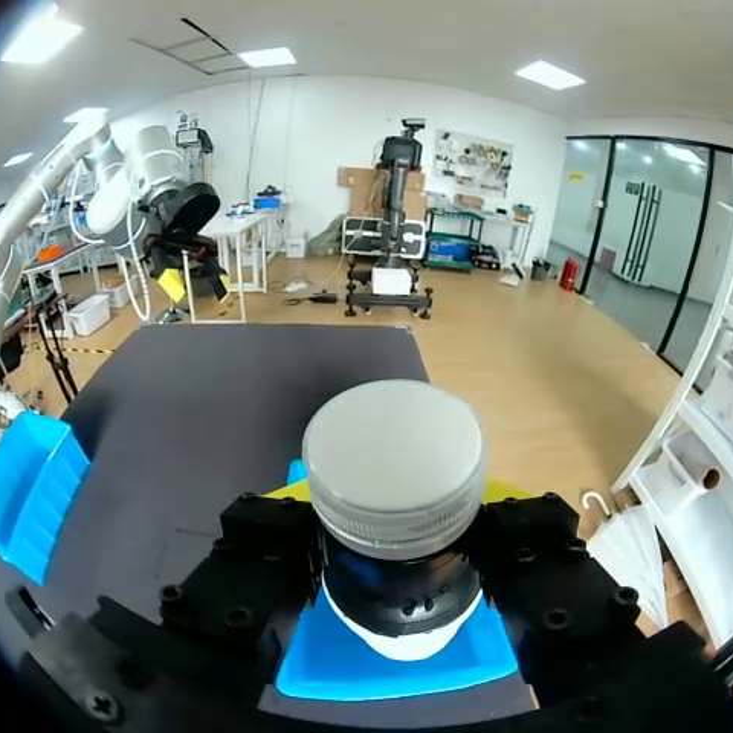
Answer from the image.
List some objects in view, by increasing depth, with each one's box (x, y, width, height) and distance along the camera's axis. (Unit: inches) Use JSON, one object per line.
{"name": "white plastic bin", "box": [647, 434, 59, 81], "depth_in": 35.0}
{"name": "white umbrella", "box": [582, 492, 85, 136], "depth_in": 35.8}
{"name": "white table", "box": [200, 208, 86, 85], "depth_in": 71.4}
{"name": "cardboard box", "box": [337, 166, 89, 25], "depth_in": 131.4}
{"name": "red fire extinguisher", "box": [559, 258, 20, 34], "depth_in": 148.8}
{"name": "white table", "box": [481, 212, 55, 57], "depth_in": 168.2}

